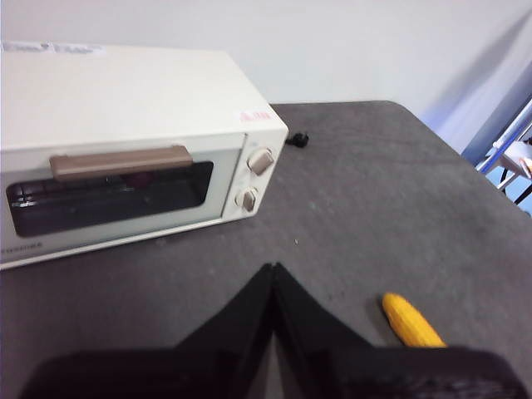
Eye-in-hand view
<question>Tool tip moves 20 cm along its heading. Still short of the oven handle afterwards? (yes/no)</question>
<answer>Yes</answer>
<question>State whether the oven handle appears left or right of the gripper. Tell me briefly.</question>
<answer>Hmm, left.</answer>
